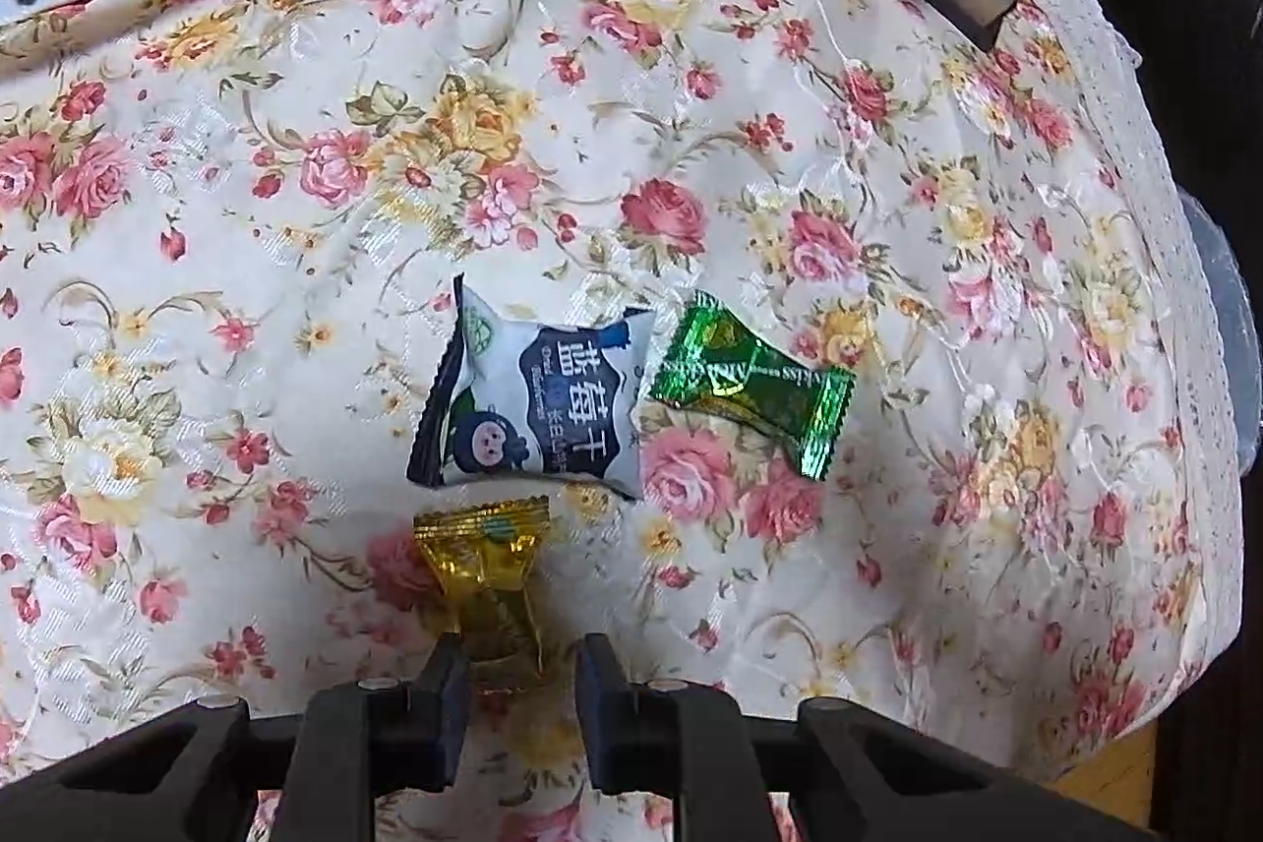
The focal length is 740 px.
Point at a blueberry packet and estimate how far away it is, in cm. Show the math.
Location: (524, 395)
Edges: (436, 379), (631, 415)
Size in the image = sqrt((631 - 436)**2 + (415 - 379)**2) = 198 px
True size ~ 4.9 cm
Distance from the camera = focal length * true size / size in the image = 740 * 4.9 / 198 = 18.3 cm
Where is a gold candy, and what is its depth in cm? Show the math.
Location: (481, 551)
Edges: (479, 506), (504, 687)
Size in the image = sqrt((504 - 479)**2 + (687 - 506)**2) = 183 px
True size ~ 4.9 cm
Distance from the camera = focal length * true size / size in the image = 740 * 4.9 / 183 = 19.8 cm
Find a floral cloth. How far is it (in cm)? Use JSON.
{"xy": [104, 293], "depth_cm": 17.9}
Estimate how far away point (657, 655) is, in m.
0.199
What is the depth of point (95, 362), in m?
0.178
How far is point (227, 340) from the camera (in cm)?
18.5
